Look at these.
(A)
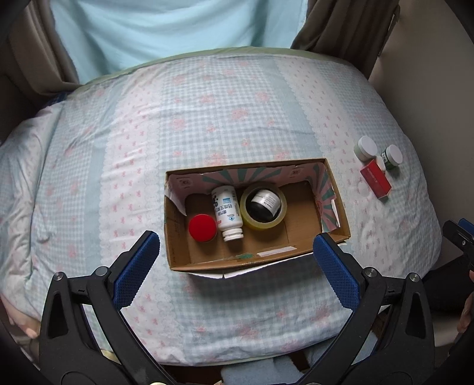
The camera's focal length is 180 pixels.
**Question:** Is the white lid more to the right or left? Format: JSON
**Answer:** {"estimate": "right"}

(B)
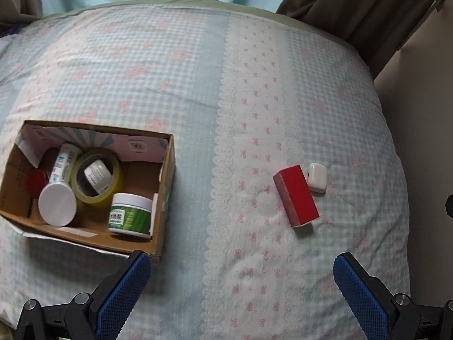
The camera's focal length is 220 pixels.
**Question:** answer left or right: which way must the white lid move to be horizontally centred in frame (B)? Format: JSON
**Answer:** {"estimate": "right"}

